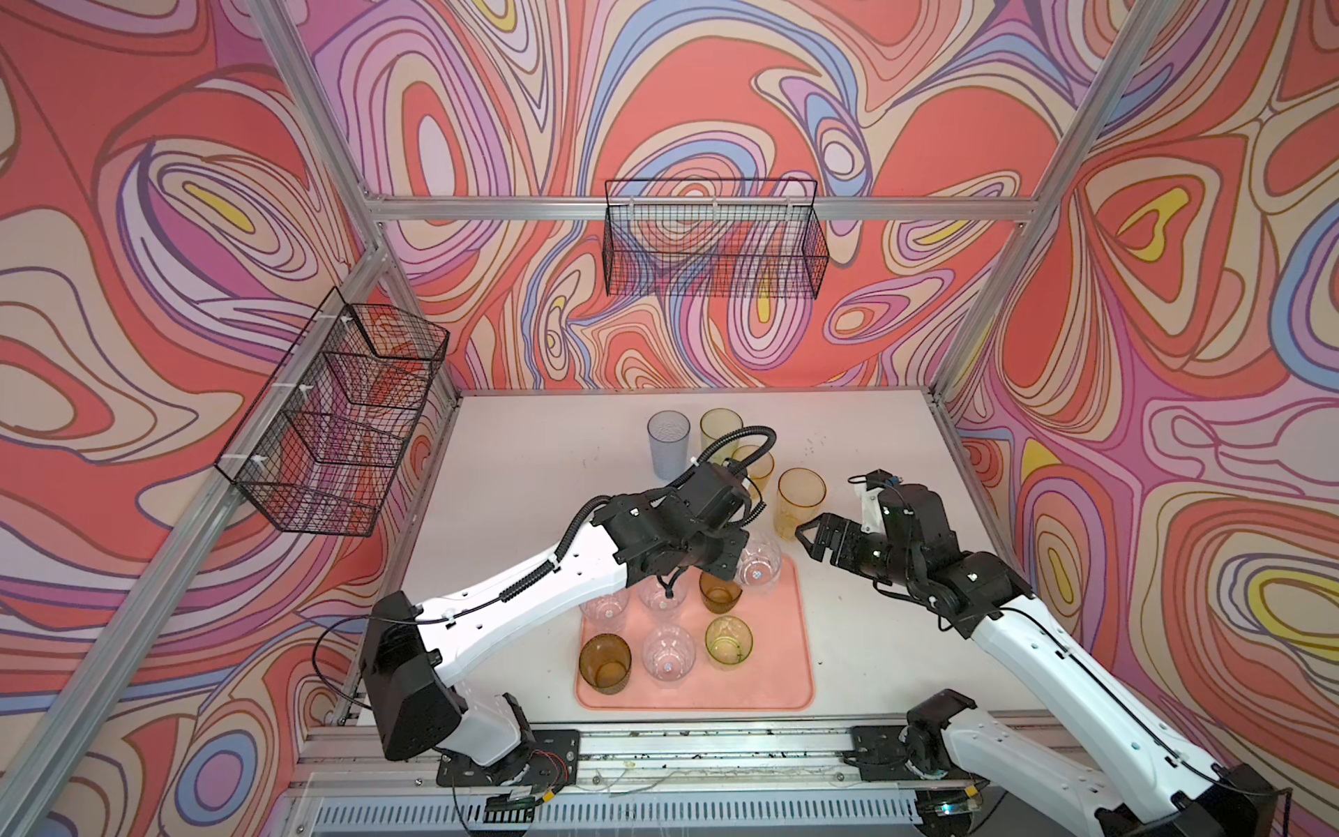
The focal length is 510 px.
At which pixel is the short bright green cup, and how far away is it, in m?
(729, 641), 0.850 m
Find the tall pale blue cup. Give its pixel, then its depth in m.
(668, 430), 1.044 m
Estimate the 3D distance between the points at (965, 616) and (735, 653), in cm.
40.6
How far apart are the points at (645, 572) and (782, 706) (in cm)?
45.3
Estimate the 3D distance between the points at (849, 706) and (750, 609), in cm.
20.7
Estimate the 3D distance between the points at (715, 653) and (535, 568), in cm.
48.6
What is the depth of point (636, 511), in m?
0.518
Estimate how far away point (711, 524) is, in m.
0.562
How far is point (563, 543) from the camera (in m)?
0.475
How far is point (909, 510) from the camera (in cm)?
57.8
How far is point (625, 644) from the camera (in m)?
0.763
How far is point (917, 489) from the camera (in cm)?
60.2
